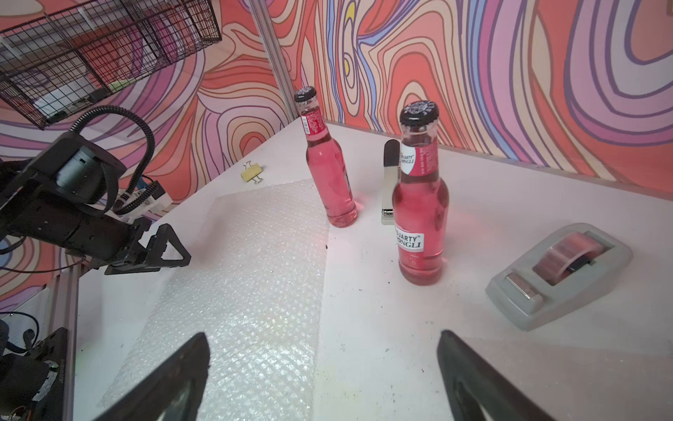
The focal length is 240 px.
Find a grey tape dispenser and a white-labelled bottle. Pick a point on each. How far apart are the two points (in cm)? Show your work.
Grey tape dispenser: pixel (561, 277), depth ≈ 24.1 cm
White-labelled bottle: pixel (421, 218), depth ≈ 22.9 cm
Gap across the image ≈ 15.8 cm
Depth gap = 24.1 − 22.9 = 1.2 cm
Total distance = √(gap across the image² + depth gap²) = √(15.8² + 1.2²) = 15.8 cm
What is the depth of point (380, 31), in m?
0.479
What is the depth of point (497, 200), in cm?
37.3
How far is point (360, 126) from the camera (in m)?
0.660
